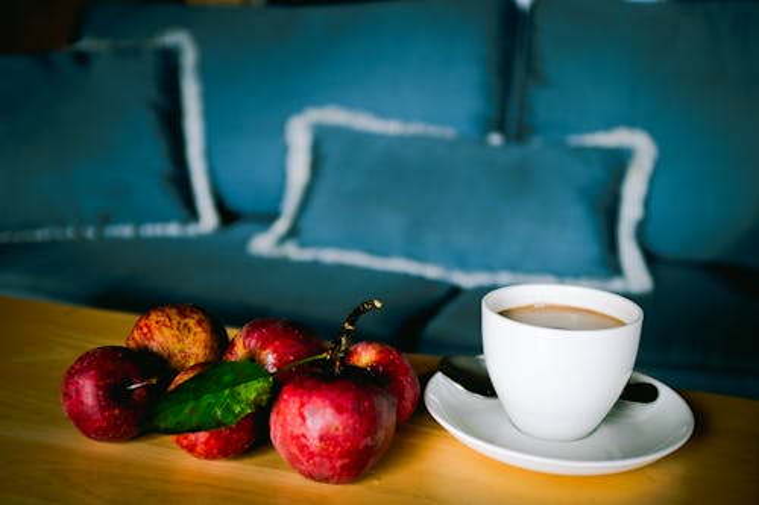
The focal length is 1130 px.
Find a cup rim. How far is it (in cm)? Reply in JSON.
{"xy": [563, 302], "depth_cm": 67.2}
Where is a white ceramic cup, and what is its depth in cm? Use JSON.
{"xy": [559, 360], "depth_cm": 61.1}
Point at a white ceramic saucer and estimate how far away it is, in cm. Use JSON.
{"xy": [563, 457], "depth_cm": 62.1}
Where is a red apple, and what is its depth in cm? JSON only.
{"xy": [333, 423], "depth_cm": 58.1}
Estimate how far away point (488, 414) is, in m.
0.67
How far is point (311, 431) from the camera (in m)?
0.58
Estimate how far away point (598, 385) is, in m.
0.62
